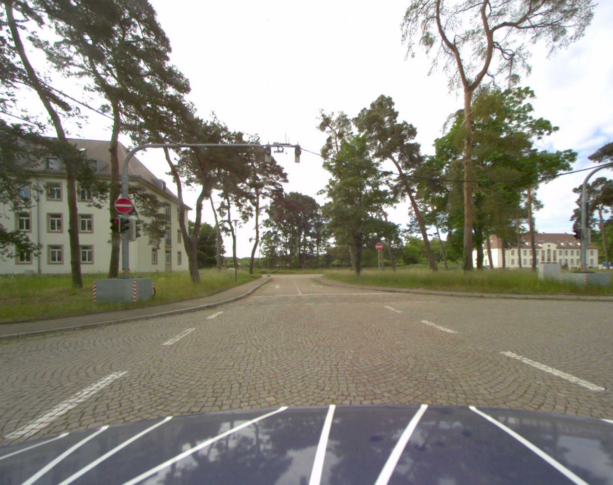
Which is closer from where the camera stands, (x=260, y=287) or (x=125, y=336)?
(x=125, y=336)

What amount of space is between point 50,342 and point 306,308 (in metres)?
7.19

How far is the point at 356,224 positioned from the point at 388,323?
58.5 feet

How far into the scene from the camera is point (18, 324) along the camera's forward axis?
830 cm

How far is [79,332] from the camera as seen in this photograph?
25.5ft

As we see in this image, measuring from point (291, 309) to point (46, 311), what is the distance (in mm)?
8142

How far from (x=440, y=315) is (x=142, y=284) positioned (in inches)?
450

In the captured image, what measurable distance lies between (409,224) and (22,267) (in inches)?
2580

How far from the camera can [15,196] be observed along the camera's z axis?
583 inches

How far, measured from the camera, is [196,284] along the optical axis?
17.9 metres

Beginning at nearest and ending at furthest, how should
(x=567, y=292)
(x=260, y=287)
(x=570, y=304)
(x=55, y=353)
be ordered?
(x=55, y=353) → (x=570, y=304) → (x=567, y=292) → (x=260, y=287)

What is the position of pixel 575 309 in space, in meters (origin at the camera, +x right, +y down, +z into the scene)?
(10.58, 2.57, 9.47)

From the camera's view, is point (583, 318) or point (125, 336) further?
point (583, 318)

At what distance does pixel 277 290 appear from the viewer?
63.9 feet

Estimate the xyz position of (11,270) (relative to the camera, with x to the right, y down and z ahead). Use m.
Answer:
(-31.87, 3.21, 32.90)

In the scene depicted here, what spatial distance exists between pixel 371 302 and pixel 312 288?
28.4 feet

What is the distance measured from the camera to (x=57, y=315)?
9178 mm

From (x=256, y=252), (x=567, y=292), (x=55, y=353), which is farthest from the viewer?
(x=256, y=252)

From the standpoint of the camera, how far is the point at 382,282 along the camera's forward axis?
66.6ft

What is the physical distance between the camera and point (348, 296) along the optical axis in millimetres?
14997

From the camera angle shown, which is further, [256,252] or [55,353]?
[256,252]

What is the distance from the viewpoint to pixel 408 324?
296 inches

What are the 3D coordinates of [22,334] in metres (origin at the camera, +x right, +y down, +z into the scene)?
(-7.21, 2.39, 7.54)
